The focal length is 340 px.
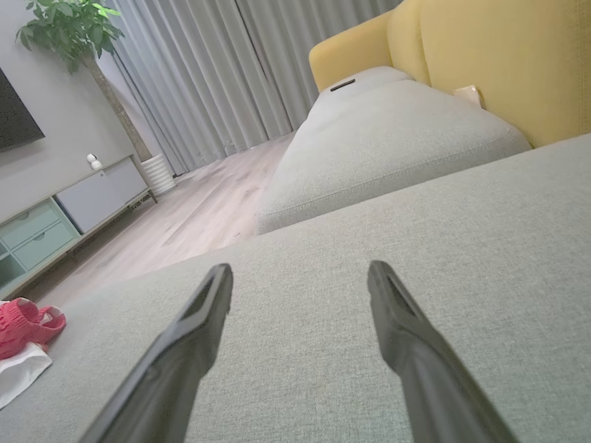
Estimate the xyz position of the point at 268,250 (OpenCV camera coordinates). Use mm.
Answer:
(-35, 38, 434)

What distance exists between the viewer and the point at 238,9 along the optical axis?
3.47m

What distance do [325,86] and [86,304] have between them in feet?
8.89

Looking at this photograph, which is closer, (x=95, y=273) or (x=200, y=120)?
(x=95, y=273)

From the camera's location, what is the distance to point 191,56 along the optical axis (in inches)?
145.83

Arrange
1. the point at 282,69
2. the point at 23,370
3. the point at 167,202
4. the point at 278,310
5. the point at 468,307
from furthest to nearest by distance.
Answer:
the point at 282,69 → the point at 167,202 → the point at 23,370 → the point at 278,310 → the point at 468,307

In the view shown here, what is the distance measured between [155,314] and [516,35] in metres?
0.75

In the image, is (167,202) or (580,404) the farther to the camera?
(167,202)

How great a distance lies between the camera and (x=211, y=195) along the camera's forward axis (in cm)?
262.8

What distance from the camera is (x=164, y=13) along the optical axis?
140.00 inches

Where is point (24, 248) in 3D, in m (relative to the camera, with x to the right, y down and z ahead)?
(-1.637, 0.163, 1.986)

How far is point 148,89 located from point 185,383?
14.577ft

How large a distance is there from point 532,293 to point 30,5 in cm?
400.9

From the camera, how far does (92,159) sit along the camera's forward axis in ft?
10.24

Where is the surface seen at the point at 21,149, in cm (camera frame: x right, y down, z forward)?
(-206.9, -54.6, 252.3)

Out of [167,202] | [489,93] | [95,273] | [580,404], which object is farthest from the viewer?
[167,202]

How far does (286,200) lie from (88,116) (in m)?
3.35

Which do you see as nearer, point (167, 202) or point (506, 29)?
point (506, 29)

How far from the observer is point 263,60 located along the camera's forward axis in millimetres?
3647

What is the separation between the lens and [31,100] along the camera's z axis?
2.73m

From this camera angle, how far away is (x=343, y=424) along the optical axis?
0.626 feet

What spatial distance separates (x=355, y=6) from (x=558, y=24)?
337.1cm

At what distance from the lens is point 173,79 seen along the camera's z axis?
3.83 metres
